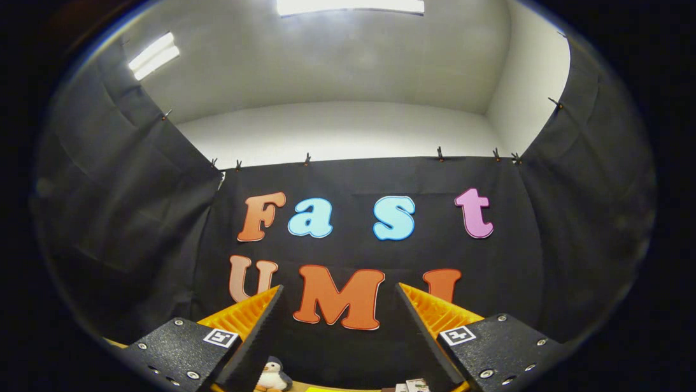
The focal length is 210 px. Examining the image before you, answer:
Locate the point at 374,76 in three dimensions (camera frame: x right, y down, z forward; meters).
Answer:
(0.261, -1.317, 1.700)

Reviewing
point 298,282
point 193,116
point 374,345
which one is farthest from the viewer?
point 193,116

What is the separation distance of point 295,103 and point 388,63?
109.2 centimetres

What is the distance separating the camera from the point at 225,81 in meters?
1.624

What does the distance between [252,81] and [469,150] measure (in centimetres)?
223.0

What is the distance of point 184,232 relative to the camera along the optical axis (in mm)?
933

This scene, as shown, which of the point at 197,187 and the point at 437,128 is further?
the point at 437,128

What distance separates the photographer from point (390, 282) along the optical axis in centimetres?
74.1

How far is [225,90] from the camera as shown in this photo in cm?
175.3

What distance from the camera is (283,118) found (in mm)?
1884

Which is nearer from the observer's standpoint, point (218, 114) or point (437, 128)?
point (437, 128)

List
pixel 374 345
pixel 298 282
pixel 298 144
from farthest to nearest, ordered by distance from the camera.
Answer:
pixel 298 144, pixel 298 282, pixel 374 345

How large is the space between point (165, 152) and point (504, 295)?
73.57 inches

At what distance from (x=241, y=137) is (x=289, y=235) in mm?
1430

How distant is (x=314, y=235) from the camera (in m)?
0.923

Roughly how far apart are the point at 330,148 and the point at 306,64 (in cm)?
101.5

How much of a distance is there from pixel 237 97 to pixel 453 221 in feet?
8.036

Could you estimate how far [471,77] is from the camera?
4.897 feet

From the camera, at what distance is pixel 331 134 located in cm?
169.6

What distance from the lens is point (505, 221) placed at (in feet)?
2.530

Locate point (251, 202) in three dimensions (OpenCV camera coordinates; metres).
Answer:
(-0.558, 0.040, 1.126)

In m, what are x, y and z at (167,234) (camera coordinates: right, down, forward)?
(-0.990, 0.233, 0.808)

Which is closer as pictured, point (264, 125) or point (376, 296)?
point (376, 296)
